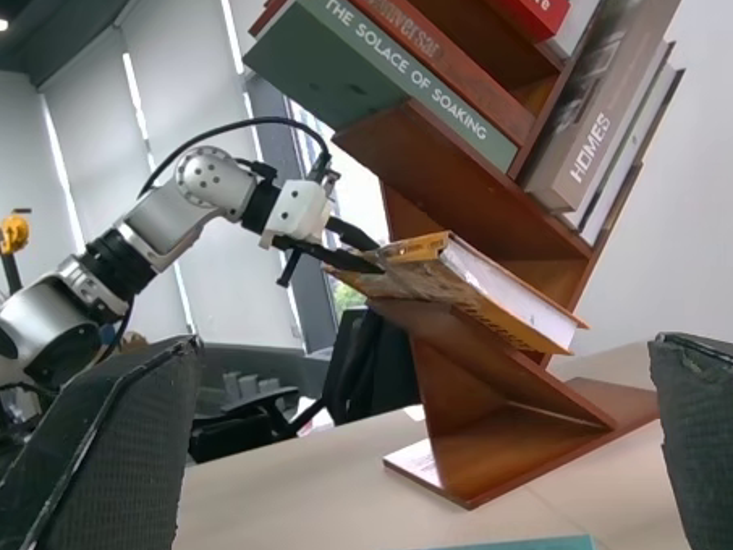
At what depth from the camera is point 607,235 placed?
0.57m

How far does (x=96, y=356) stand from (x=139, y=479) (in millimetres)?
497

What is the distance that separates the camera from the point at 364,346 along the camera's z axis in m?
1.09

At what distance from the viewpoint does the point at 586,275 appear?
0.56 metres

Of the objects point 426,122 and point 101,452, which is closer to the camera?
point 101,452

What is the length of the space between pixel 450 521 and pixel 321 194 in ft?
0.91

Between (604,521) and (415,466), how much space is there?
19.5cm

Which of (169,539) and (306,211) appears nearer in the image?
(169,539)

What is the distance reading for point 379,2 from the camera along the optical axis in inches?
18.17

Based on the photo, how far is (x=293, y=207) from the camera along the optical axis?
1.705 feet

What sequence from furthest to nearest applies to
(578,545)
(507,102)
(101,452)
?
1. (507,102)
2. (578,545)
3. (101,452)

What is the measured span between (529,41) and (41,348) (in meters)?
0.47

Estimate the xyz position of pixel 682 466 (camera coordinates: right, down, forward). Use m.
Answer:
(0.045, 0.028, 0.091)

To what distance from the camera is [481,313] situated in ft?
1.63

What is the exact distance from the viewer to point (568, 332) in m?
0.51

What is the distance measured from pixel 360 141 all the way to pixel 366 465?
0.32m

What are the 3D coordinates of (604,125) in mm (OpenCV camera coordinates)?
(197, -124, 531)

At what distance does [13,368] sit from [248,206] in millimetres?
217

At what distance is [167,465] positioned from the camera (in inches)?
3.37

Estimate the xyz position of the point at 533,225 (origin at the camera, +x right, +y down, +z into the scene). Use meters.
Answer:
(0.144, -0.043, 0.555)

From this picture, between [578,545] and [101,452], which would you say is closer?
[101,452]

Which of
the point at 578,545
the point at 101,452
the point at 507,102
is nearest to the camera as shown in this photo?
the point at 101,452

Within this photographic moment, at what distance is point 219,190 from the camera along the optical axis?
1.731ft
